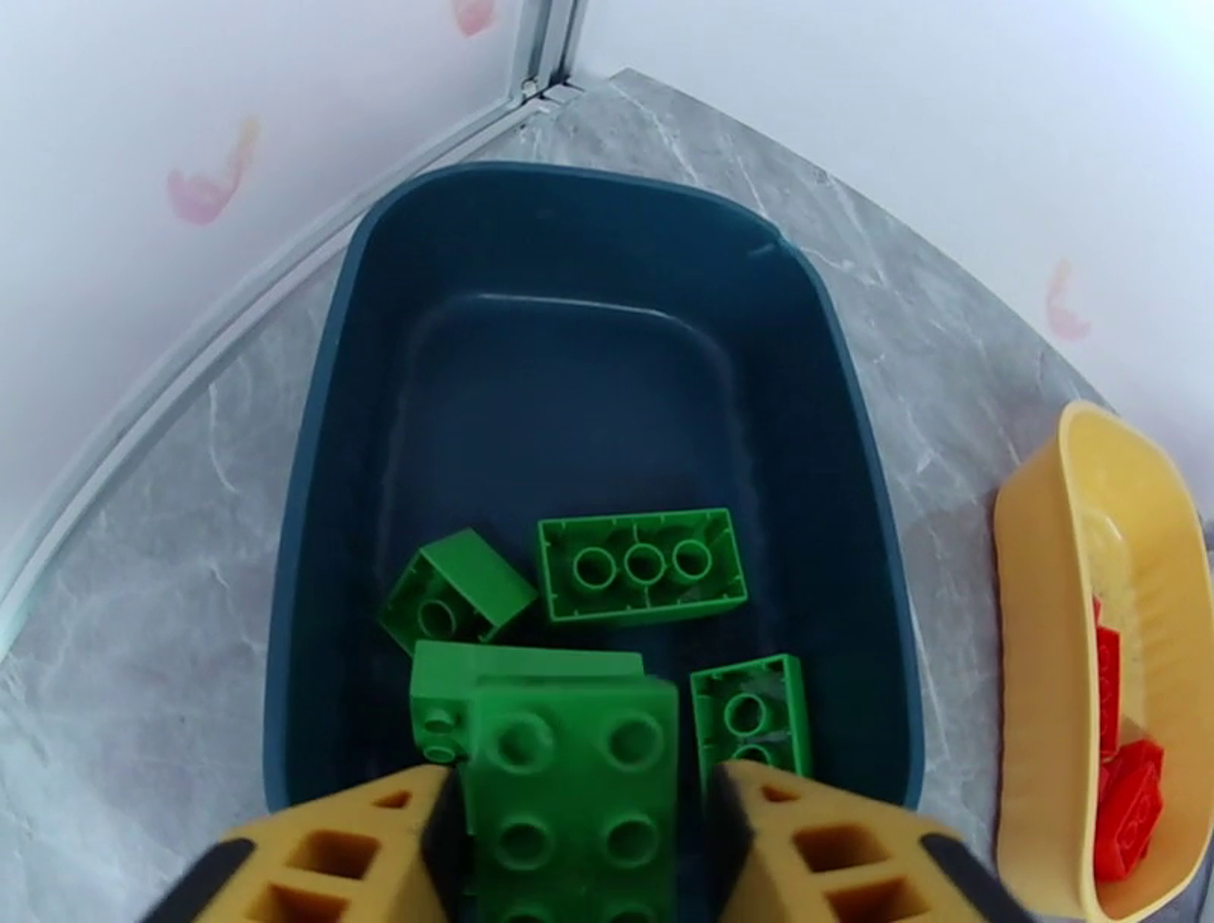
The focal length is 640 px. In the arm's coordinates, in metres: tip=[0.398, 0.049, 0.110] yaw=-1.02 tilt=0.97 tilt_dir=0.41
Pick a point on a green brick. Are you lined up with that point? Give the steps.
Green brick: at (562, 759)
Spot straight below the gripper: (605, 788)
Error right in the picture ≈ -0.009 m
Error up in the picture ≈ 0.004 m
Picture right, in the arm's axes = (cos(yaw), sin(yaw)) = (cos(-1.02), sin(-1.02)) = (0.523, -0.852)
Picture up, in the arm's axes = (-sin(yaw), cos(yaw)) = (0.852, 0.523)
Move = error right × picture right + error up × picture up = -0.009 × (0.523, -0.852) + 0.004 × (0.852, 0.523) = (-0.001, 0.010) m
New position = tip + move = (0.398, 0.049) + (-0.001, 0.010) = (0.397, 0.059) m
Length of the move = √((-0.001)² + 0.010²) = 0.010 m
Lined up (within 0.02 m)? 0.010 < 0.02, so yes
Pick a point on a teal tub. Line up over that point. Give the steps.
Teal tub: at (609, 228)
Spot straight below the gripper: (605, 788)
Error right in the picture ≈ 0.018 m
Error up in the picture ≈ 0.193 m
Picture right, in the arm's axes = (cos(yaw), sin(yaw)) = (cos(-1.02), sin(-1.02)) = (0.523, -0.852)
Picture up, in the arm's axes = (-sin(yaw), cos(yaw)) = (0.852, 0.523)
Move = error right × picture right + error up × picture up = 0.018 × (0.523, -0.852) + 0.193 × (0.852, 0.523) = (0.174, 0.086) m
New position = tip + move = (0.398, 0.049) + (0.174, 0.086) = (0.572, 0.135) m
Length of the move = √(0.174² + 0.086²) = 0.194 m
Lined up to begin with (within 0.02 m)? 0.194 ≥ 0.02, so no
